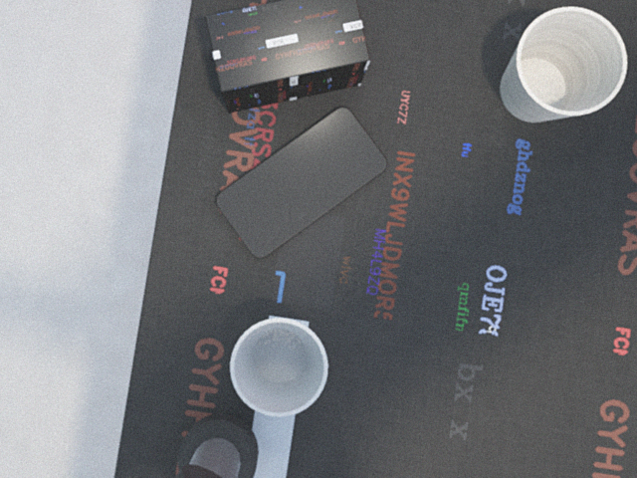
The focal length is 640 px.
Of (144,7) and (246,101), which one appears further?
(144,7)

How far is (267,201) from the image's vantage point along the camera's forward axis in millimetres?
581

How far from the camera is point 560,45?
1.899 feet

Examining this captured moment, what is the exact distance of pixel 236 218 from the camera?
57.9 cm

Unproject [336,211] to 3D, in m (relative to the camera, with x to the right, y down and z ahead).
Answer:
(0.017, -0.025, 0.593)

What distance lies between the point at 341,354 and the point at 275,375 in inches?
2.52

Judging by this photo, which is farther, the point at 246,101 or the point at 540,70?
the point at 540,70

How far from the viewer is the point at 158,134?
146.7 cm

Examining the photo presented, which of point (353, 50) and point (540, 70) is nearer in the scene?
point (353, 50)

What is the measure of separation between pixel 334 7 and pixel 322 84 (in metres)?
0.07

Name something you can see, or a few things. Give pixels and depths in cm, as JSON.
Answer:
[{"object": "phone", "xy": [301, 182], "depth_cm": 58.4}, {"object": "cup", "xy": [563, 67], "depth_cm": 59.9}, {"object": "box", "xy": [287, 51], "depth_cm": 52.5}]

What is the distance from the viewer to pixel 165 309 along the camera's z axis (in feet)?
1.90

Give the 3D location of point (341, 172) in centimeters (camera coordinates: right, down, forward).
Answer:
(2.1, -6.1, 58.6)

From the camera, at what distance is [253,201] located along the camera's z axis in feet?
1.91

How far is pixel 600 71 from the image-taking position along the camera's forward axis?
0.56 meters

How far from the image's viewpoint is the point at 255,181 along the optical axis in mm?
582

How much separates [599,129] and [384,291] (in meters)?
0.25

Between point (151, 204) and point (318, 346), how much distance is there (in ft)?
3.40
